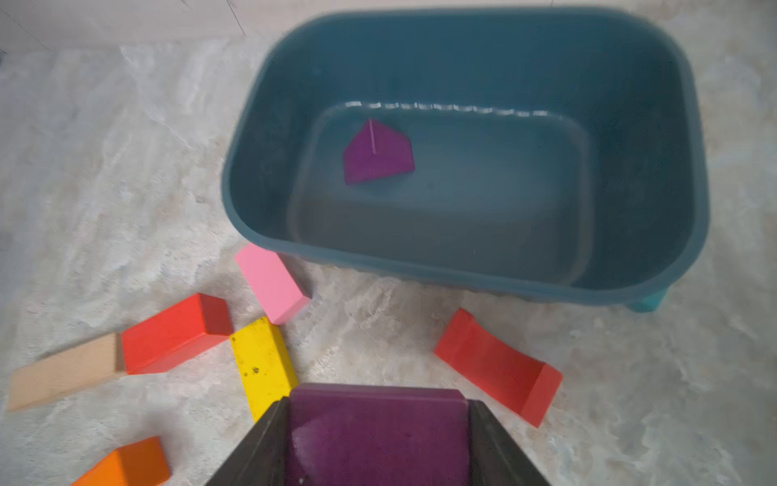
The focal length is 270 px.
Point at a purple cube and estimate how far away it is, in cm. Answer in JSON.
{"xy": [378, 152], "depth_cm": 19.7}
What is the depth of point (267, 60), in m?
0.184
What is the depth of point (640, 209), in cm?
15.0
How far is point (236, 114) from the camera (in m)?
0.271
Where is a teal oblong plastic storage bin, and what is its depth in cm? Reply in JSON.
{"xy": [551, 201], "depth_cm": 19.4}
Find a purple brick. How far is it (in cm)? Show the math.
Position in the image: (378, 436)
Edges: (289, 434), (468, 434)
Size in pixels = 468 − 289 = 179 px
Actual size ≈ 5.6 cm
Distance from the camera = focal length × actual size / size in pixels = 270 × 5.6 / 179 = 8.4 cm
